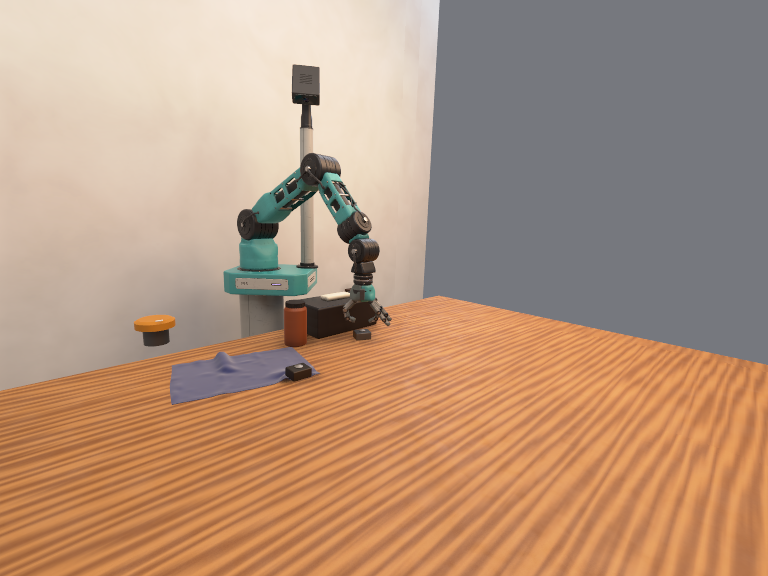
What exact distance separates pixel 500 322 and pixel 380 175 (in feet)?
4.17

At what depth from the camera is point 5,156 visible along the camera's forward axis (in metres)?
1.13

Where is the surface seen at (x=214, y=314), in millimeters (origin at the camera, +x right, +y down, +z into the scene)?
(-766, 120, 1664)

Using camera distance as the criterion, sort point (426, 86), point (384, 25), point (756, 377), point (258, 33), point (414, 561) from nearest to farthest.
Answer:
point (414, 561)
point (756, 377)
point (258, 33)
point (384, 25)
point (426, 86)

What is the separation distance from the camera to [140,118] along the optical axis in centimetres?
135.4

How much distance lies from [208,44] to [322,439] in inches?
63.31

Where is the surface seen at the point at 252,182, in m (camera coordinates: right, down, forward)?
(-0.604, -0.485, 1.693)

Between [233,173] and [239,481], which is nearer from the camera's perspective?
[239,481]

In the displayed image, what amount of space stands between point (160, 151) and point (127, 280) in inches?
20.09

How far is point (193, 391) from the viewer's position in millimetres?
790

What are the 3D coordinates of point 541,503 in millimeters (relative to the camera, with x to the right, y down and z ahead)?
(219, 299, 512)

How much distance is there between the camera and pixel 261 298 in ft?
4.62

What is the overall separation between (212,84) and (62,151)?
60.0 centimetres

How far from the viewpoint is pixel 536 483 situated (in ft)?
1.81

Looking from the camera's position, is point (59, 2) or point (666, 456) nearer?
point (666, 456)

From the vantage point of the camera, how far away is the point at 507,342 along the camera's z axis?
118.2cm

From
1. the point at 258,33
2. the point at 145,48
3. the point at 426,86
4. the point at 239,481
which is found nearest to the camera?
the point at 239,481

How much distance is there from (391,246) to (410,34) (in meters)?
1.29

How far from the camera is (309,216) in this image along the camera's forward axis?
4.816 ft

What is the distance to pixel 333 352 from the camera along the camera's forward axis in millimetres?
1043

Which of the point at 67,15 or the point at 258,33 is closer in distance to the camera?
the point at 67,15

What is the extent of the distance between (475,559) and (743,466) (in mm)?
521

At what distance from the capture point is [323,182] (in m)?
1.13
